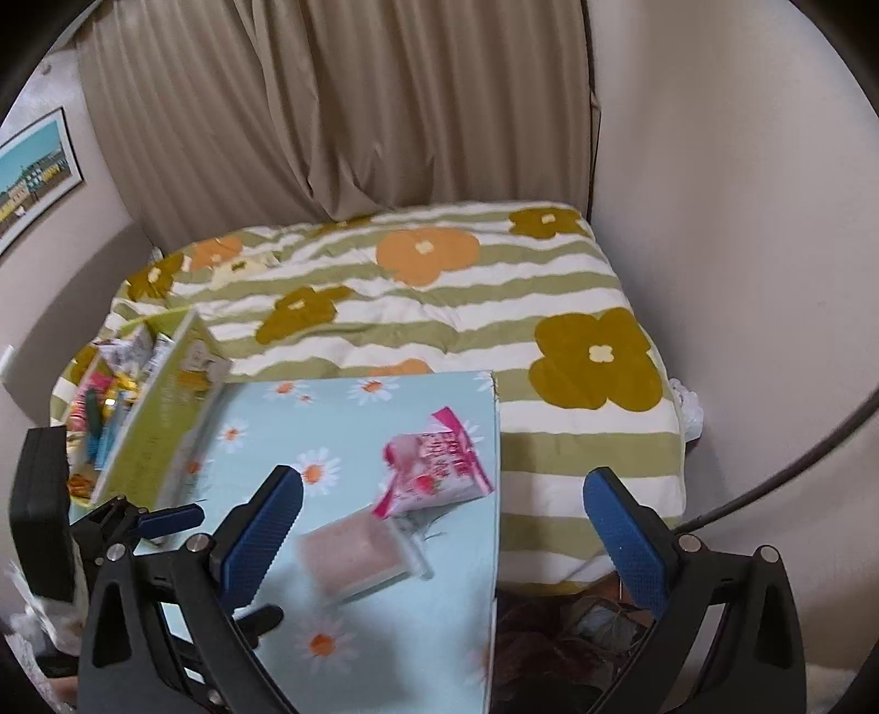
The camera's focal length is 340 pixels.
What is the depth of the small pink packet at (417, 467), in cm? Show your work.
Real span ≈ 6.8 cm
Edge pixels: (402, 434), (436, 506)
Apparent span = √((436 - 402)² + (506 - 434)²) = 80 px
Distance from the camera = focal length · real span / apparent span = 340 · 6.8 / 80 = 28.9 cm
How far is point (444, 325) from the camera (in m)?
0.71
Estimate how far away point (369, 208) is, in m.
1.12
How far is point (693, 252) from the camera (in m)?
0.53
